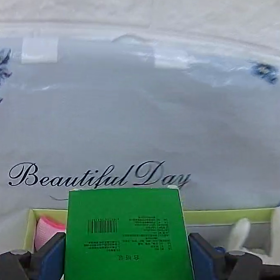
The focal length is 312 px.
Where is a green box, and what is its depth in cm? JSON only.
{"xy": [128, 248], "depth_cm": 13.5}
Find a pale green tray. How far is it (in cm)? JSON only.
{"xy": [48, 215], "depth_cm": 30.4}
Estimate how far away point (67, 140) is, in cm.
27.0
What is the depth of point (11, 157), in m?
0.269
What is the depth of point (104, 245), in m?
0.137
